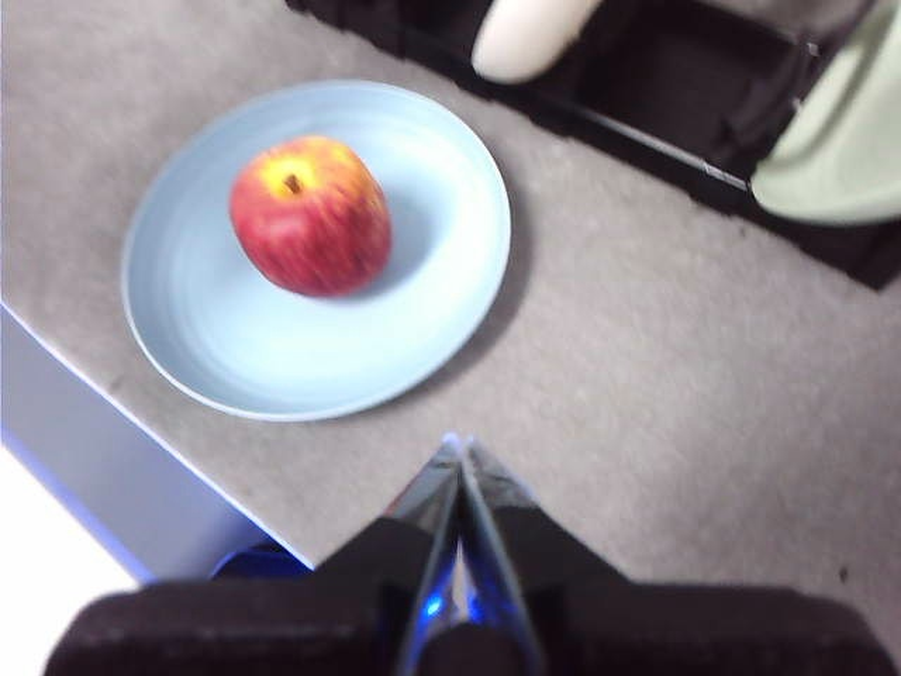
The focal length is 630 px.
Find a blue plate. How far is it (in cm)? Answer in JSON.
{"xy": [258, 351], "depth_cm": 32.0}
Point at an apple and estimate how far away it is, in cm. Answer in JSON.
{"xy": [307, 210], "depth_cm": 27.0}
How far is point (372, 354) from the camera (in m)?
0.316
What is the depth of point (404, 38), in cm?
38.7
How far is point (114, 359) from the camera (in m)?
0.334
